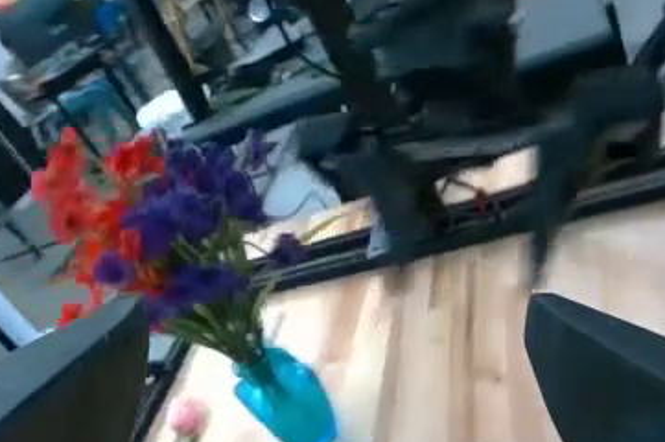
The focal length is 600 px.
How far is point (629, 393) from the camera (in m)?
0.08
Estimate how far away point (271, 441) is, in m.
0.64
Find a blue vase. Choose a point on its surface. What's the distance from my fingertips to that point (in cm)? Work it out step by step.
Where the fingertips would meet: at (342, 317), depth ~ 11.0 cm
Blue vase: at (279, 391), depth ~ 56.6 cm
Ahead = object depth - fingertip depth = 56.6 - 11.0 = 45.6 cm
Right of the fingertips ~ -1.8 cm
Down from the fingertips ~ 15.0 cm
Distance = sqrt(ahead**2 + right**2 + down**2) = sqrt(45.6**2 + (-1.8)**2 + 15.0**2) = 48.0 cm
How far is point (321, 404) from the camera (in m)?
0.58
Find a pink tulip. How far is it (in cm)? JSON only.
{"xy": [190, 411], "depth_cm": 71.6}
